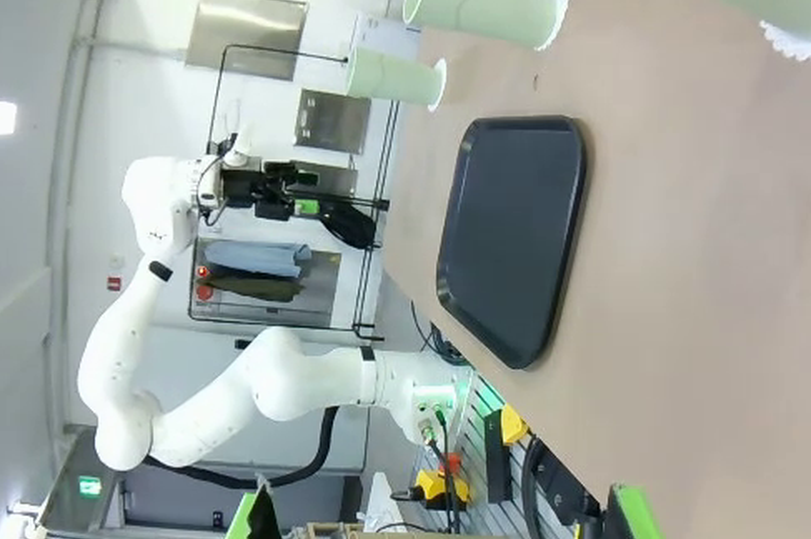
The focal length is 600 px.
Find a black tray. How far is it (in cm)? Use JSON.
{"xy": [520, 165], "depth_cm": 67.2}
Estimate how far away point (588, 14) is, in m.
0.544
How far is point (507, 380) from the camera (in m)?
0.664
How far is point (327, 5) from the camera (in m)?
3.921
